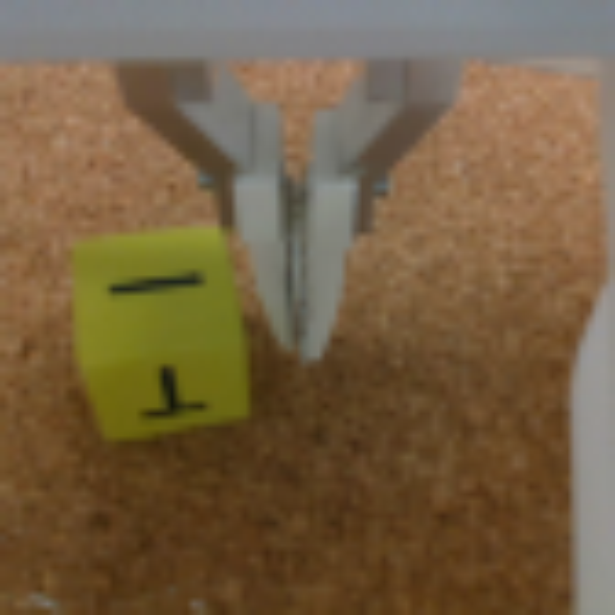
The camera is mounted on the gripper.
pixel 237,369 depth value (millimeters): 173
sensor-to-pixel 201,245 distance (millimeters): 161
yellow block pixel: 164,325
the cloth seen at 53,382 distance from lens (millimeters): Not in frame
